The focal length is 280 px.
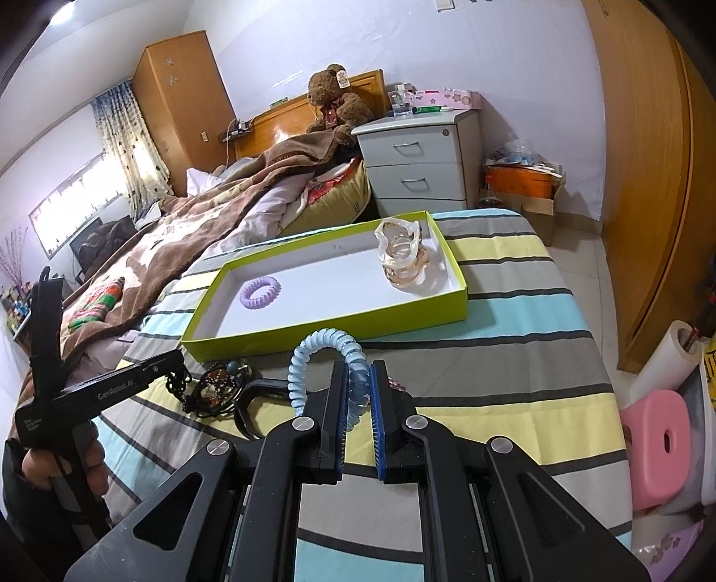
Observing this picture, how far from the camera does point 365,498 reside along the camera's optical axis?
0.133 metres

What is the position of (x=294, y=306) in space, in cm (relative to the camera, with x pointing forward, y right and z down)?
(28.5, -6.4, 0.6)

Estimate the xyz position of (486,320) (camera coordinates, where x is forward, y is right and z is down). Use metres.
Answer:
(0.208, 0.107, 0.016)

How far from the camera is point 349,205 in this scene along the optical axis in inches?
39.68

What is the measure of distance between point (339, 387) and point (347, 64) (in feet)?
5.405

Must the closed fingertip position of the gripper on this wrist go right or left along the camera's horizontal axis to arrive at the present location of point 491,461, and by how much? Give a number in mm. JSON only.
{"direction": "right", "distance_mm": 35}

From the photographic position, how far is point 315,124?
110.1 centimetres

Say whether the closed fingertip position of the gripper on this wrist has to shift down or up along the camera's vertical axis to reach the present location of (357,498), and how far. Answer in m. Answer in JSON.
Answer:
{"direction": "down", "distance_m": 0.082}

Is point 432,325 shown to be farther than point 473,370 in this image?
Yes

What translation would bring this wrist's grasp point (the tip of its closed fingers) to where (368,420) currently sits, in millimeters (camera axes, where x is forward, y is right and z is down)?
(45, 7, 44)

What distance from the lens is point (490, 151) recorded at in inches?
40.91

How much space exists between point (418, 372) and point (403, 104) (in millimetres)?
1140

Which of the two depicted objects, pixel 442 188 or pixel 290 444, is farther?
pixel 442 188

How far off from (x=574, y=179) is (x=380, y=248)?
4.151 feet

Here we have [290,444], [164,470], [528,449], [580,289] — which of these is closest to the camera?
[290,444]

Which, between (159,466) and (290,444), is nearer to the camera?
(290,444)

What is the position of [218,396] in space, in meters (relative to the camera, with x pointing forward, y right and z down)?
(0.211, -0.121, 0.085)

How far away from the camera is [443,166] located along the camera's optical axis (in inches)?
32.69

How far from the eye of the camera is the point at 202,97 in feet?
4.961

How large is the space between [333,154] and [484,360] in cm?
110.0

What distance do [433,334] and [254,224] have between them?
661 mm

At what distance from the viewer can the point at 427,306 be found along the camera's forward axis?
204 millimetres

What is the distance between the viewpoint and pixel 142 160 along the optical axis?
5.874 ft

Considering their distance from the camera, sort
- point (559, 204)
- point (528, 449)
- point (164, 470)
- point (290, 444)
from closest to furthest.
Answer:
point (290, 444), point (528, 449), point (164, 470), point (559, 204)

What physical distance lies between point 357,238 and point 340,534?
0.983 ft

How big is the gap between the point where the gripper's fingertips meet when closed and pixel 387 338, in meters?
0.098

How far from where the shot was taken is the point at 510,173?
89.4cm
